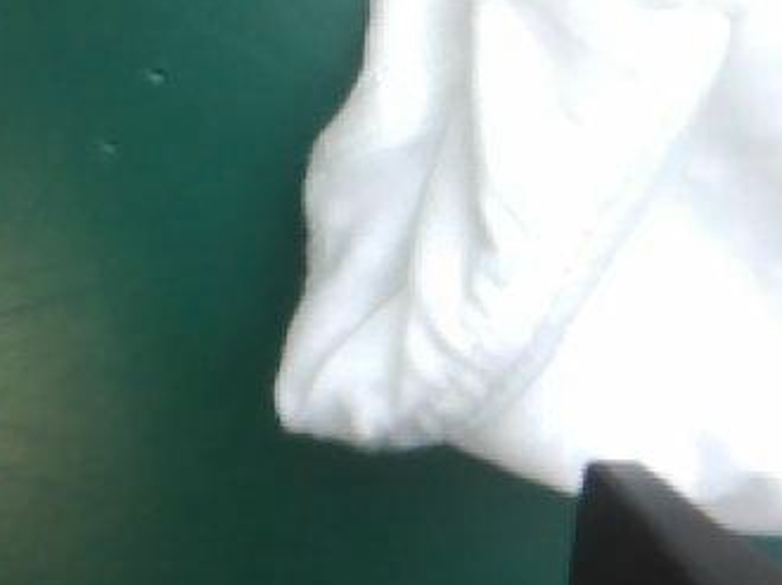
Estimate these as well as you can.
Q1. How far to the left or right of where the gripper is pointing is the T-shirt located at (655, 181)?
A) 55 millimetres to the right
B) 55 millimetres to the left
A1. A)

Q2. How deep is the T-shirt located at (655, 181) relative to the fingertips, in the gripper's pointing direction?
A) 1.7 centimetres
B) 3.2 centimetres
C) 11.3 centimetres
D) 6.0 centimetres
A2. D)

